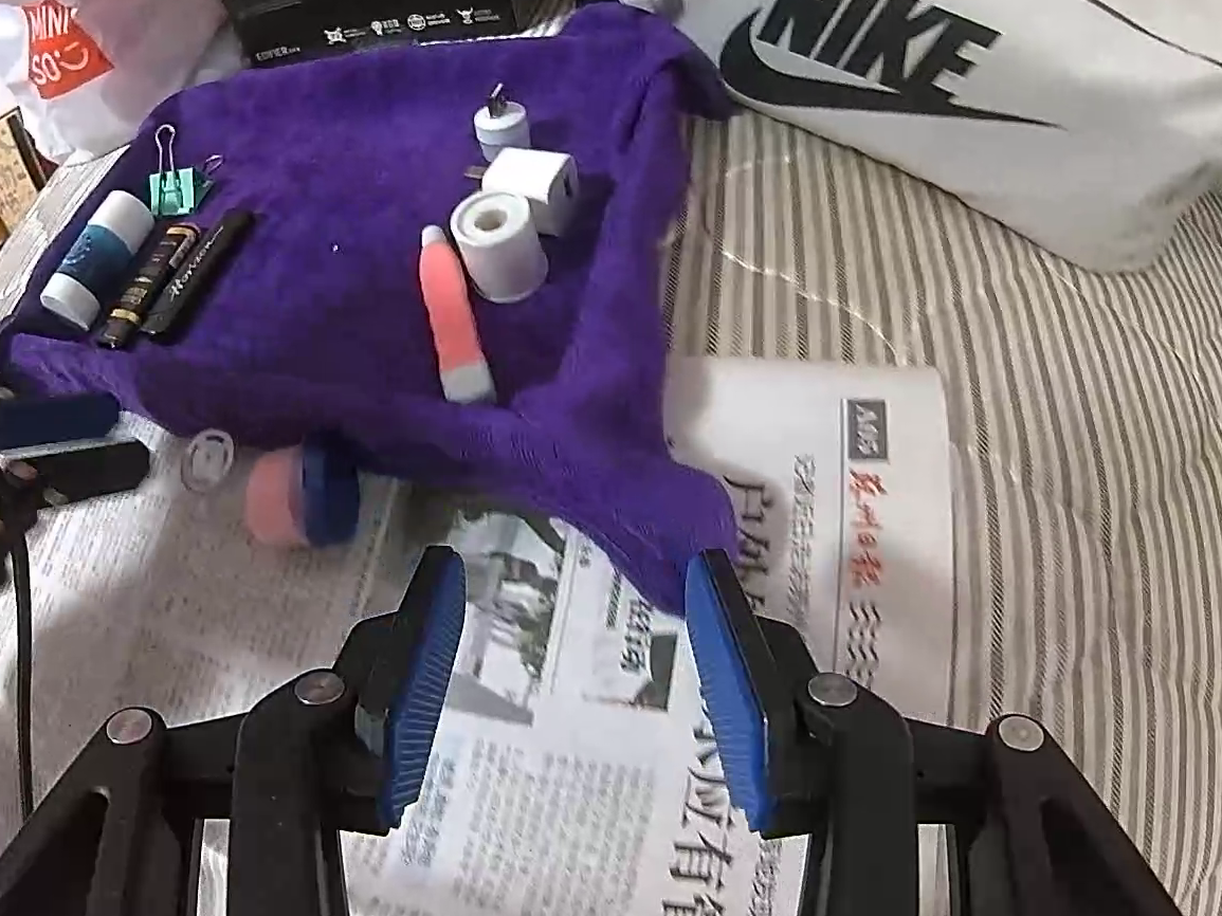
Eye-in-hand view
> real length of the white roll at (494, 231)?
Around 4.2 centimeters.
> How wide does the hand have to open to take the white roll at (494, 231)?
Around 2.8 centimeters.
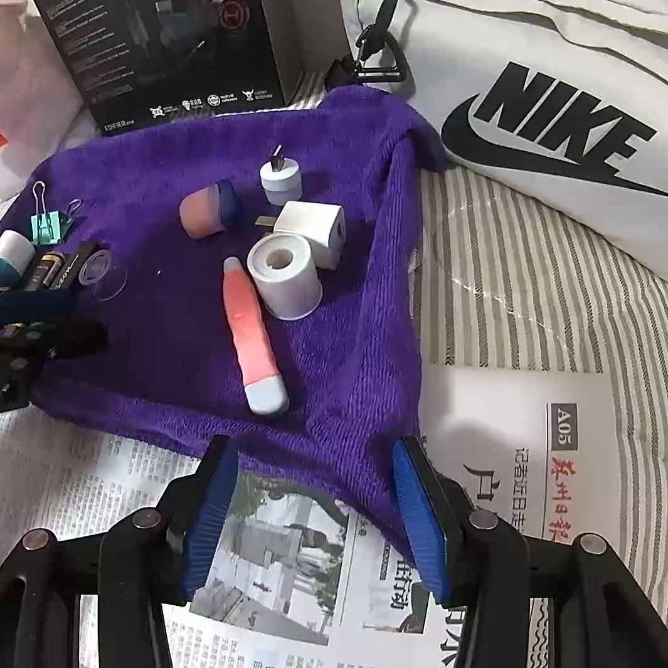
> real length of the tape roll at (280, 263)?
Around 4.2 centimeters.
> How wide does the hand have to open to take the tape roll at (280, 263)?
Around 2.7 centimeters.
